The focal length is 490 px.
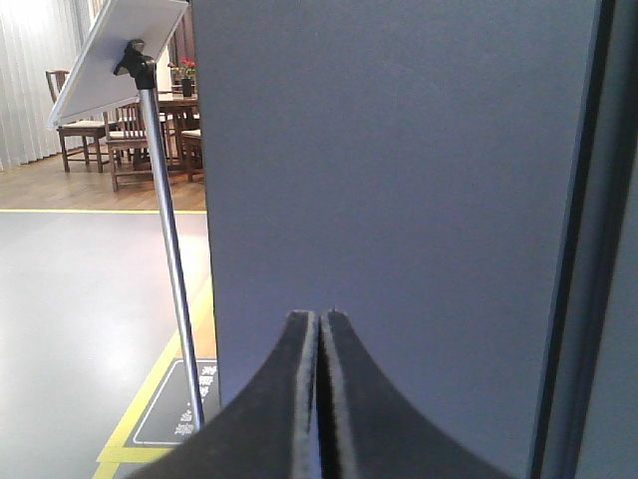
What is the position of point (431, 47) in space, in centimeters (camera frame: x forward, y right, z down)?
(46.4, 10.4, -16.6)

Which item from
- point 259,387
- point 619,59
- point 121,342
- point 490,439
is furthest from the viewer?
point 121,342

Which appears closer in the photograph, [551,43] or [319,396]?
[319,396]

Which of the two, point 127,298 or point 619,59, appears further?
point 127,298

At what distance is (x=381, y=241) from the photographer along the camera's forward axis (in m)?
0.53

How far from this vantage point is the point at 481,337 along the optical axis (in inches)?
21.91

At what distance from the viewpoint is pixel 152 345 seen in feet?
6.49

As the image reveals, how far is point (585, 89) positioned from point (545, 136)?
5.2cm

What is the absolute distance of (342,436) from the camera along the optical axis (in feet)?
0.23

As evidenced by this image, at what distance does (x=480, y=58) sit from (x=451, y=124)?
64 mm

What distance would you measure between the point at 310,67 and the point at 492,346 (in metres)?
0.36

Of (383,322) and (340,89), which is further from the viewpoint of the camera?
(383,322)

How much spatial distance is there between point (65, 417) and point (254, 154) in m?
1.49

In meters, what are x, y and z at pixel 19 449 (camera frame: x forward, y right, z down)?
(1.458, -0.883, 0.662)

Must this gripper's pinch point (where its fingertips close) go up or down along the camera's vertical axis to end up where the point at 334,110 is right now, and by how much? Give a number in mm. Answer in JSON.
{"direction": "up", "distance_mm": 143}

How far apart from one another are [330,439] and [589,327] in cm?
55.7

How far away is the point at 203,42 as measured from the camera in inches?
18.64

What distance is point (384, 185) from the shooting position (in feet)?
1.66

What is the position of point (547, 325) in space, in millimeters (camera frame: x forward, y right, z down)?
(550, 252, 112)

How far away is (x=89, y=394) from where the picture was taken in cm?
169.7

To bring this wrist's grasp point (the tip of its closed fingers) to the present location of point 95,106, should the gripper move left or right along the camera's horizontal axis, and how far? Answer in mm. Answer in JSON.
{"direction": "left", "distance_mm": 335}

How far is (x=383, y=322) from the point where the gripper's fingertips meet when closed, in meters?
0.45

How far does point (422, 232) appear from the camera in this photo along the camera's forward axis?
0.52 meters

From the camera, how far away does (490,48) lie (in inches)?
18.03

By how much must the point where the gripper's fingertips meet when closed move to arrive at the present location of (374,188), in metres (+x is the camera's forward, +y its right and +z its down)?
(0.387, 0.056, -0.068)

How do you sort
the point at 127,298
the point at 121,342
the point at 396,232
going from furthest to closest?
the point at 127,298, the point at 121,342, the point at 396,232

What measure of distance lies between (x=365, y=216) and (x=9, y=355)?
1.97m
